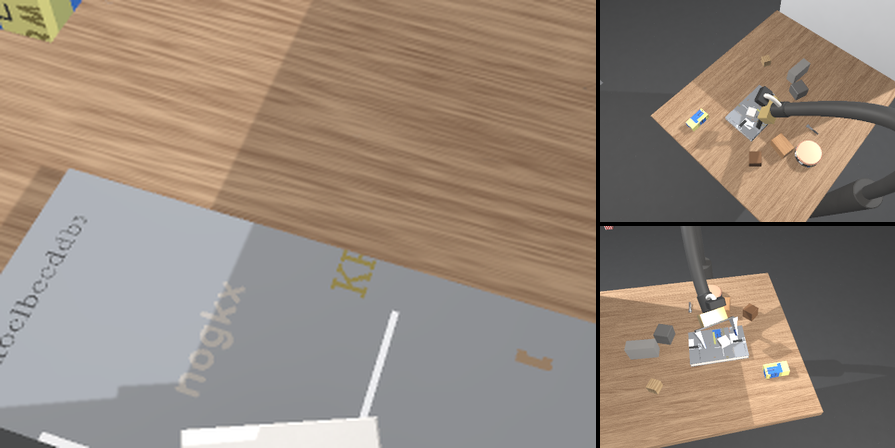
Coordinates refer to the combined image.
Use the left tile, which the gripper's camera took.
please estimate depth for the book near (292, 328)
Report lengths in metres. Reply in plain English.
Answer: The range from the camera to the book near (292, 328) is 0.156 m.
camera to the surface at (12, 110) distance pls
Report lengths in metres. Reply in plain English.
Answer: Measured from the camera, the surface at (12, 110) is 0.207 m away.
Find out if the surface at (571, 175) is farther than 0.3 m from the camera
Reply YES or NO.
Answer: NO
